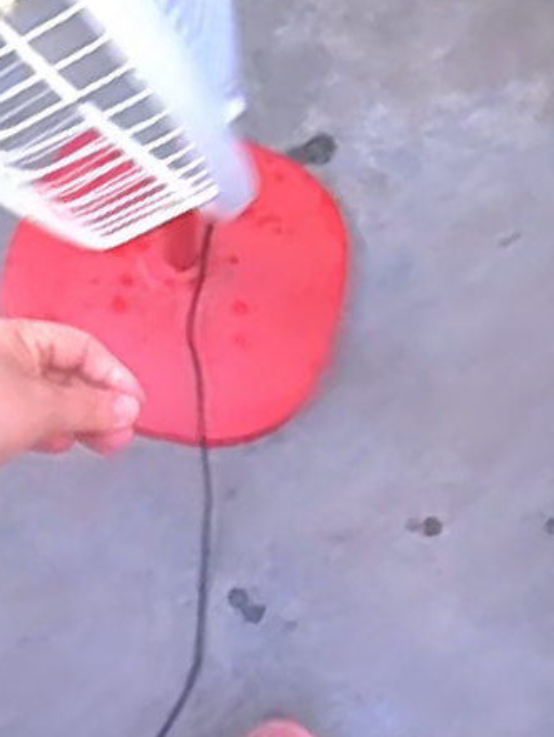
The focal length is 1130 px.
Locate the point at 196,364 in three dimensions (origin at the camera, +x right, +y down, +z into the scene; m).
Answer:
(-0.097, -0.006, 1.355)

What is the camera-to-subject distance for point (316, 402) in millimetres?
1389

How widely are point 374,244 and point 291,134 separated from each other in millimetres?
201

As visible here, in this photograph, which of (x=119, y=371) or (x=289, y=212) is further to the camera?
(x=289, y=212)

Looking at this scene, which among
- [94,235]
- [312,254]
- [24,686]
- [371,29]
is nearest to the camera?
[94,235]

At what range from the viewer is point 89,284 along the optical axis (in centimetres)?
140.3

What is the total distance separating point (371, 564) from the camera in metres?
1.340

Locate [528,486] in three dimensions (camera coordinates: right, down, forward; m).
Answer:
(0.305, 0.141, 1.393)

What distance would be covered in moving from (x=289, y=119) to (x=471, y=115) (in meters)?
0.255

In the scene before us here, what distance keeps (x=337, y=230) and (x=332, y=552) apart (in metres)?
0.404

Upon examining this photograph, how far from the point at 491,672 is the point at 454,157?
670 millimetres

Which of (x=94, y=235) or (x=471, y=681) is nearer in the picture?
(x=94, y=235)

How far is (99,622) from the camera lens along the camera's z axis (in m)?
1.297

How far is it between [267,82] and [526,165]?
0.377 metres

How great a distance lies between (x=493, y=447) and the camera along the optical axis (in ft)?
4.603

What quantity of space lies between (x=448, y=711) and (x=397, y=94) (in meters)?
0.818

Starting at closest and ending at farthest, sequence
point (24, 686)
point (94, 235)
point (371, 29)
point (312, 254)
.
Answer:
point (94, 235) → point (24, 686) → point (312, 254) → point (371, 29)

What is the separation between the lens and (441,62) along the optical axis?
62.55 inches

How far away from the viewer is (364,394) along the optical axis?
1.399 meters

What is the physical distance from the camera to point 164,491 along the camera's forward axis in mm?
1335

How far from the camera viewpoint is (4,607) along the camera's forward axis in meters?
1.292

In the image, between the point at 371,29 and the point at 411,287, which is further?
the point at 371,29

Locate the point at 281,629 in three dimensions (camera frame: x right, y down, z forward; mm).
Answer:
(5, 293, 1310)
